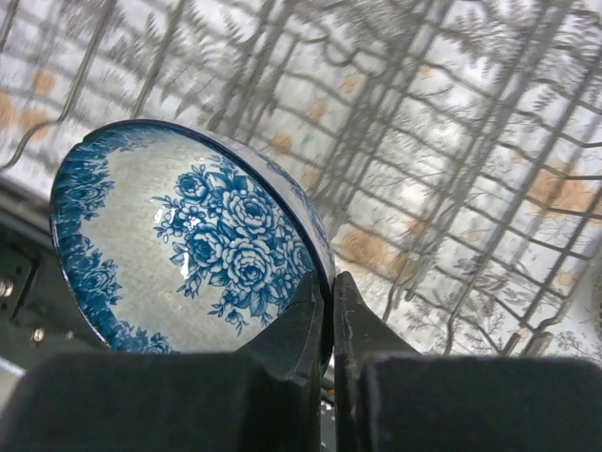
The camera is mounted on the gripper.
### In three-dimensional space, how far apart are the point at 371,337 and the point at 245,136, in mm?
302 mm.

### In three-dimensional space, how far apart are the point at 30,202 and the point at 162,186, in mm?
298 mm.

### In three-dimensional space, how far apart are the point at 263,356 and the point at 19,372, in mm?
452 mm.

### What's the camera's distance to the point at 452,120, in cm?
33.7 cm.

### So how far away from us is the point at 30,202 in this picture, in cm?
40.0 cm.

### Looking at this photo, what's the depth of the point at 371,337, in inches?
3.3 in.

